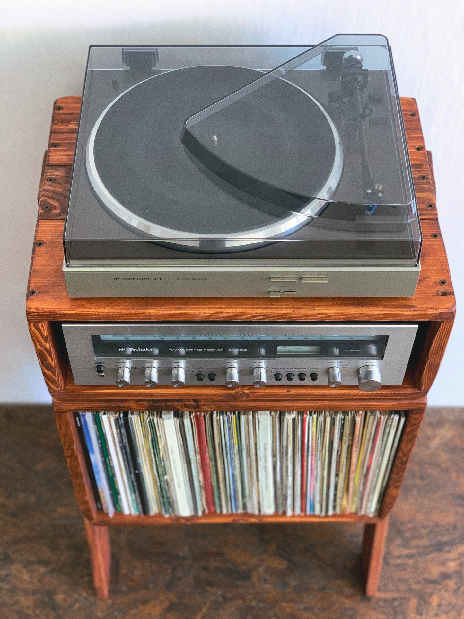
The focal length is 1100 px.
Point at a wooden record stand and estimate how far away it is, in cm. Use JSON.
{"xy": [223, 397], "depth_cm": 147.3}
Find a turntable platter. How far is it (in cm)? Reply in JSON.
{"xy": [182, 181], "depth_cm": 134.1}
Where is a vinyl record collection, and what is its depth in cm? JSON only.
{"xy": [240, 460], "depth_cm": 160.4}
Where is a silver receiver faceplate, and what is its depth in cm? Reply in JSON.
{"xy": [240, 355], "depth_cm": 141.6}
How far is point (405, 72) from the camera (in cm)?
160.6
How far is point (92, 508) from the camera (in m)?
1.660
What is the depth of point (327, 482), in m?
1.651
